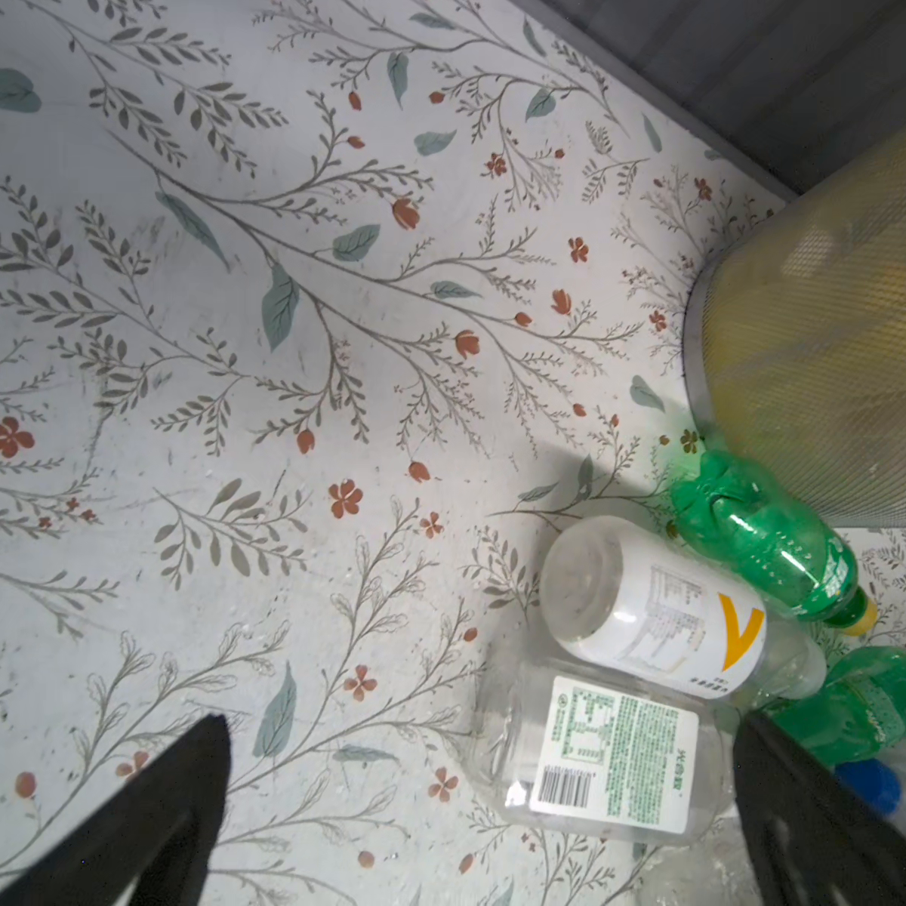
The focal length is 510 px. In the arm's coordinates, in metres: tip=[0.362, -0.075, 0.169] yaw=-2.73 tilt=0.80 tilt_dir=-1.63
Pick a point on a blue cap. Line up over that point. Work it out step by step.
Blue cap: pixel (868, 778)
Going straight down, the gripper lands at: (329, 650)
Error right in the image ≈ 0.330 m
Error up in the image ≈ -0.088 m
Image right, in the arm's axes = (cos(yaw), sin(yaw)) = (cos(-2.73), sin(-2.73)) = (-0.916, -0.400)
Image up, in the arm's axes = (-sin(yaw), cos(yaw)) = (0.400, -0.916)
Move = error right × image right + error up × image up = 0.330 × (-0.916, -0.400) + (-0.088) × (0.400, -0.916) = (-0.337, -0.051) m
New position = tip + move = (0.362, -0.075) + (-0.337, -0.051) = (0.025, -0.126) m
Distance to move = √((-0.337)² + (-0.051)²) = 0.341 m
Already lined up (within 0.02 m)? 0.341 ≥ 0.02, so no
